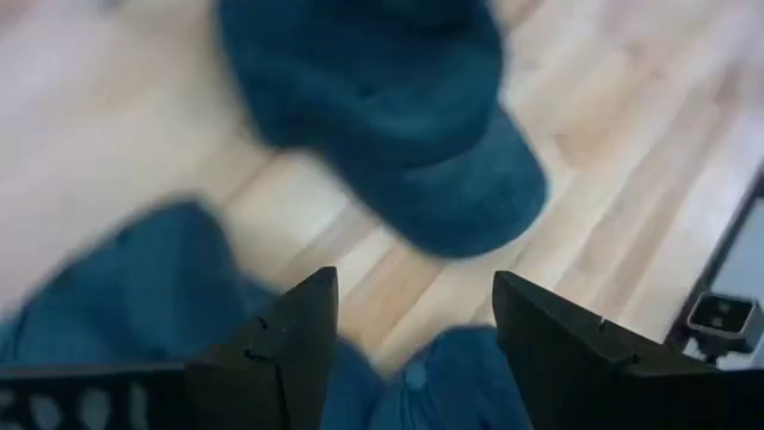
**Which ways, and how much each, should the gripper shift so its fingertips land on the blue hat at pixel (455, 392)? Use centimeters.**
right: 3.9 cm, then down: 15.4 cm, then forward: 12.0 cm

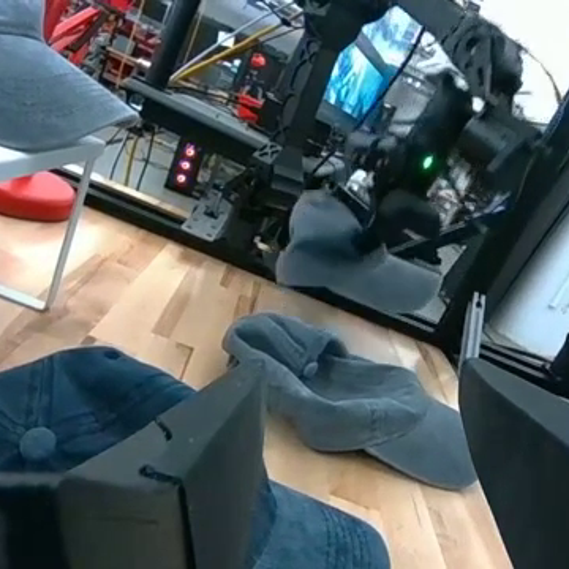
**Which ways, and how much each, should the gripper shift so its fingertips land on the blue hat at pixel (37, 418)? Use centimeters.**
left: 16.5 cm, then down: 10.6 cm, then forward: 14.2 cm

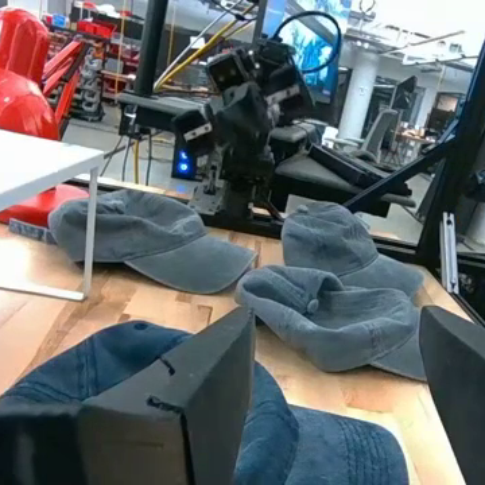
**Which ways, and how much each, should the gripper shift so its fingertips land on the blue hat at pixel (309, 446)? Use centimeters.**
left: 0.4 cm, then down: 15.9 cm, then forward: 12.1 cm

